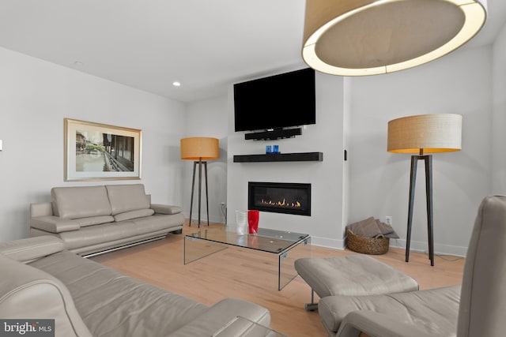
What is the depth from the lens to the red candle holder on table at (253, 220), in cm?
277.9
